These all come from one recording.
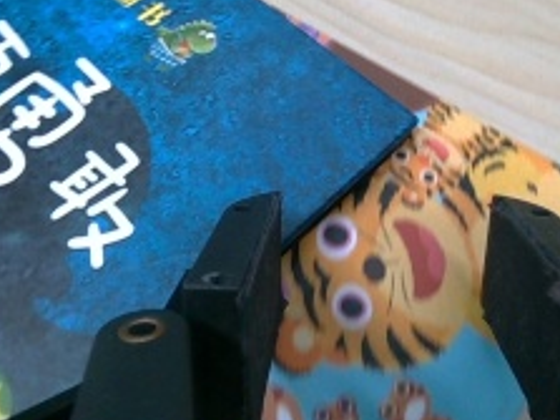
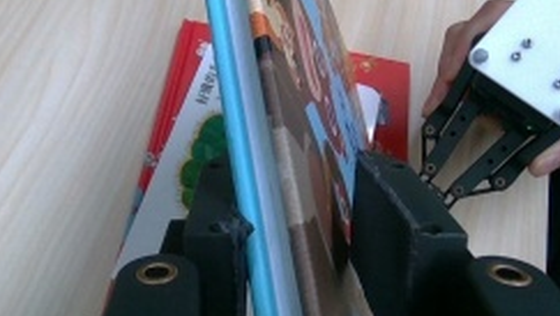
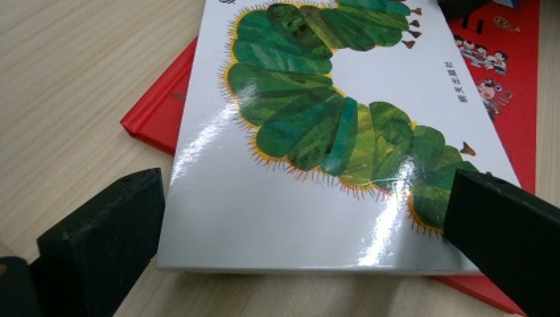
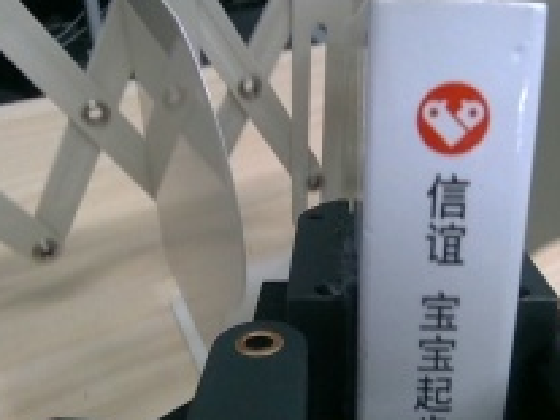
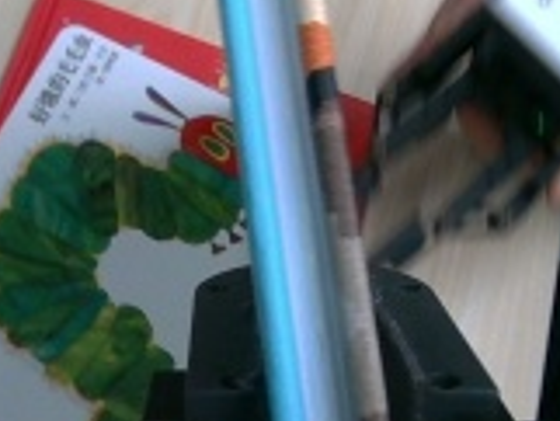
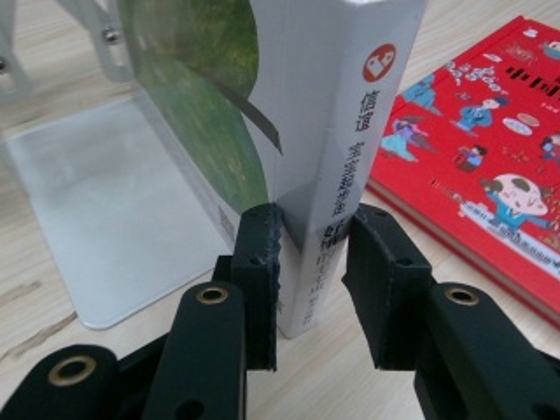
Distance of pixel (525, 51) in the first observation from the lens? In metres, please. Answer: I'd estimate 0.171 metres.
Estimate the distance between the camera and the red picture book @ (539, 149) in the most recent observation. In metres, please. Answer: Close to 0.212 metres.
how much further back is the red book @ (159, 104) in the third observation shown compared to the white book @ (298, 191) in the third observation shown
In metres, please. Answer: Close to 0.030 metres.
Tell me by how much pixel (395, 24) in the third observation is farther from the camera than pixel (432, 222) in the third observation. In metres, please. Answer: Pixel (395, 24) in the third observation sits 0.051 metres further back.
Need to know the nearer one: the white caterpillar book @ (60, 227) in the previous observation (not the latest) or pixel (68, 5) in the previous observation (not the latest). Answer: Going with the white caterpillar book @ (60, 227) in the previous observation (not the latest).
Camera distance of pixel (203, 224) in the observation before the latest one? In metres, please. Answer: Somewhere near 0.321 metres.
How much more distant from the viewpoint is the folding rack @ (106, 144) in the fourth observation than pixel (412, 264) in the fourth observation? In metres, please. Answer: I'd say 0.151 metres.
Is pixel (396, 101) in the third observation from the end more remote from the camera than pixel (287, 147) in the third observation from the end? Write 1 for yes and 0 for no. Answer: 0
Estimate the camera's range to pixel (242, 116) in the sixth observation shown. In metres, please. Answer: Somewhere near 0.099 metres.
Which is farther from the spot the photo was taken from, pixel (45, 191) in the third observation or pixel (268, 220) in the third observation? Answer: pixel (45, 191) in the third observation
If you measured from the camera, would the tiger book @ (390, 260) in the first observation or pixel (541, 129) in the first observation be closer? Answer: Pretty sure it's the tiger book @ (390, 260) in the first observation.
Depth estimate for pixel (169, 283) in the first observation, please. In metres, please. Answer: Pixel (169, 283) in the first observation sits about 0.098 metres away.
